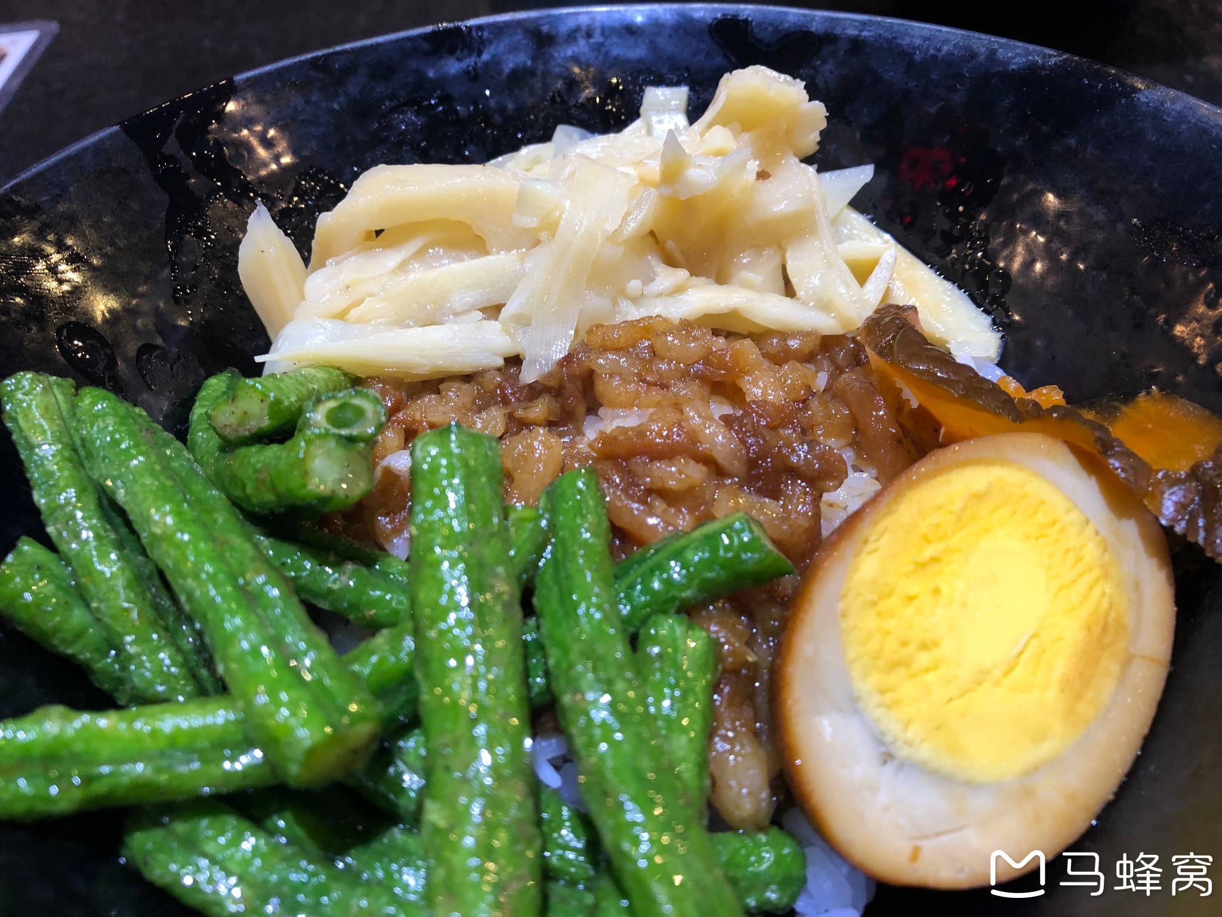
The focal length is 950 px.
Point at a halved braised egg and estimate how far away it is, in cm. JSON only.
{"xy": [974, 660], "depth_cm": 10.7}
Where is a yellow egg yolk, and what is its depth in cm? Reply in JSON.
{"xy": [984, 622], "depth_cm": 10.9}
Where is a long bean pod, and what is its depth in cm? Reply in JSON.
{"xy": [231, 598], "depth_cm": 9.6}
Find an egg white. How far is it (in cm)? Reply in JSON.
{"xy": [925, 800], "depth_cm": 10.5}
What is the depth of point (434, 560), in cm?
9.8
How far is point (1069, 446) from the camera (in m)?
0.118
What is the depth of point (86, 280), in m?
0.141
